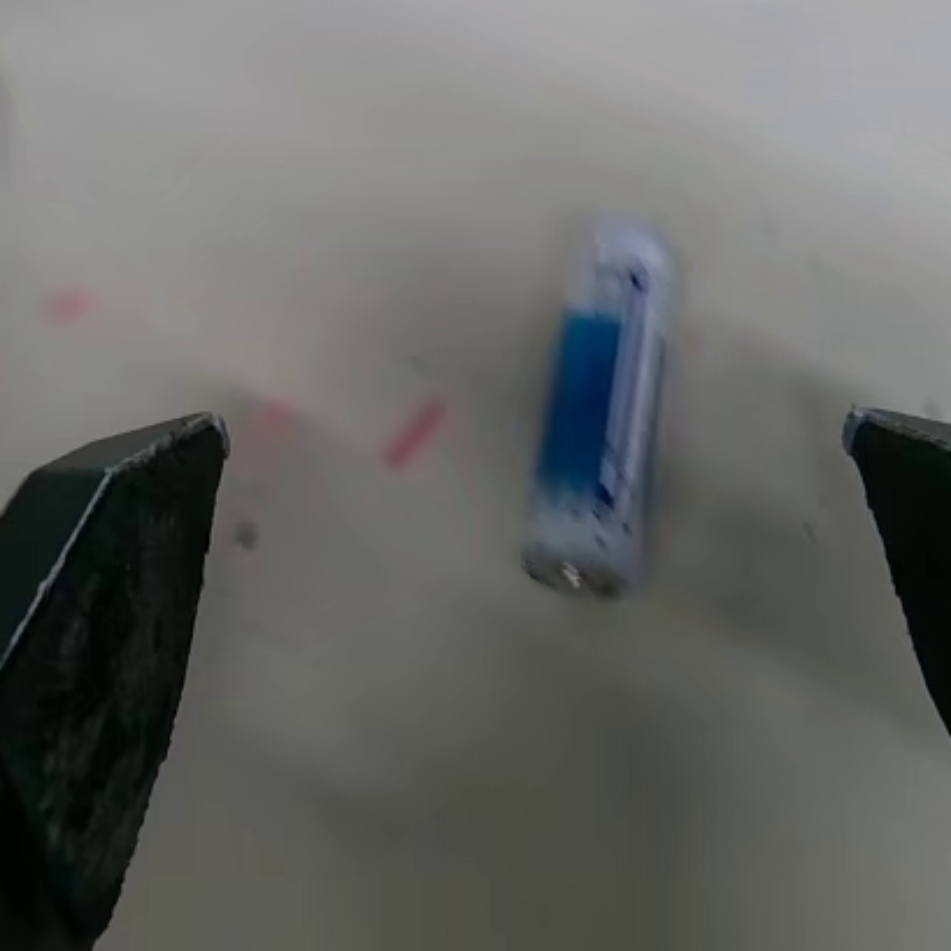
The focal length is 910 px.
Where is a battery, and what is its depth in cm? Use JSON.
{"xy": [594, 480], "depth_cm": 11.2}
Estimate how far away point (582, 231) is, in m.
0.136
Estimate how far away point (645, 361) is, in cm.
12.1
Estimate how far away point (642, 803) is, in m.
0.093
